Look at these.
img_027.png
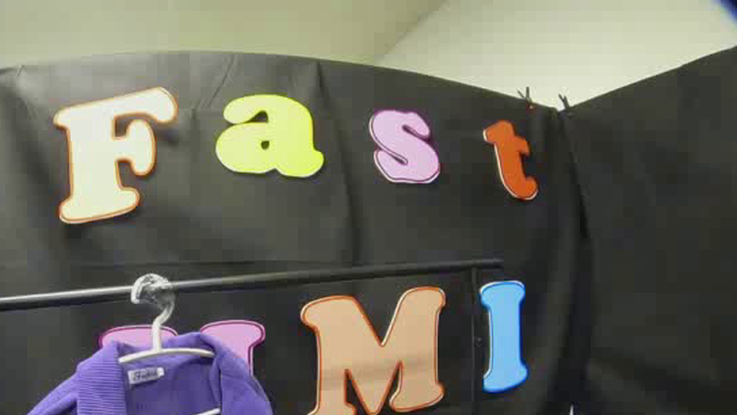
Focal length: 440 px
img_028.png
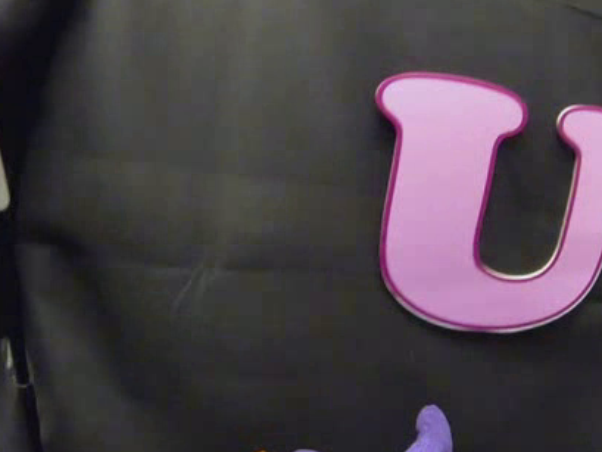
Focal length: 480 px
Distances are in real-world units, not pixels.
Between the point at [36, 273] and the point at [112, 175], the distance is 12.4 centimeters.
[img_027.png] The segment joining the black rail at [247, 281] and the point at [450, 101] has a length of 88.0 centimeters.
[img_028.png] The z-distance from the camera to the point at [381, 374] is 44.3 centimeters.
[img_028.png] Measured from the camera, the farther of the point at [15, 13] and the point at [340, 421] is the point at [340, 421].
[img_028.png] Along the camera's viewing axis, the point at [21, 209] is 36.3 centimeters out.
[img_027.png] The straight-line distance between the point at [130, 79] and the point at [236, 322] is 65.4 centimeters.
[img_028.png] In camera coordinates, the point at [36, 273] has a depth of 37.6 centimeters.
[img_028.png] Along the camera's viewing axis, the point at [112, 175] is 38.0 centimeters out.
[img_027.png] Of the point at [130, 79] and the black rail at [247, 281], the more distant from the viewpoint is the point at [130, 79].
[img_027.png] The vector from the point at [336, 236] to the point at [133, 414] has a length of 56.6 centimeters.
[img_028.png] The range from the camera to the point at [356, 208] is 42.7 centimeters.
